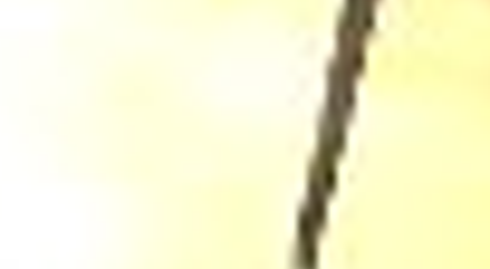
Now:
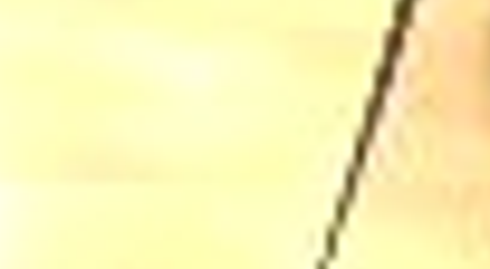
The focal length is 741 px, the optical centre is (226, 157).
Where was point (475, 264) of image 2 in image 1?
out of view
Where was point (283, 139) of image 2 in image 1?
out of view
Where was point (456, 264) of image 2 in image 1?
out of view
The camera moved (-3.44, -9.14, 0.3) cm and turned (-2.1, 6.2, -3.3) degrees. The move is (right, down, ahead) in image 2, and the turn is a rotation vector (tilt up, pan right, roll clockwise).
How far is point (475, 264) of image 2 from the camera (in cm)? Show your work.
Same point in image 1: out of view, so can't triangulate
Depth by eye ~ 53.0 cm
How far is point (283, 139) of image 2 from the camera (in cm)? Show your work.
Same point in image 1: out of view, so can't triangulate
Depth by eye ~ 31.9 cm
